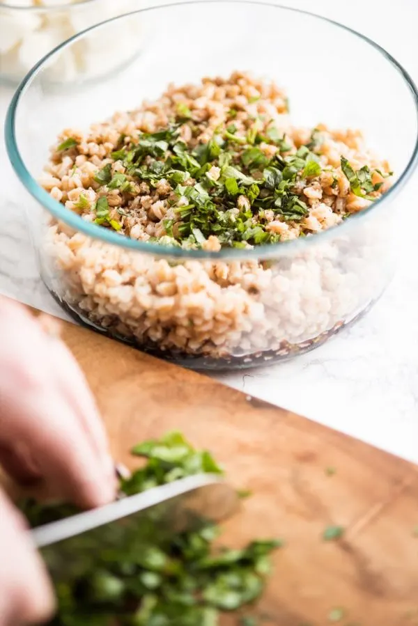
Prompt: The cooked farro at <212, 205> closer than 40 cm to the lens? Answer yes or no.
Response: No.

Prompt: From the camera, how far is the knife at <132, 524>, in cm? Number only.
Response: 49.1

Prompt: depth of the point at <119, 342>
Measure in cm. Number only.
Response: 58.1

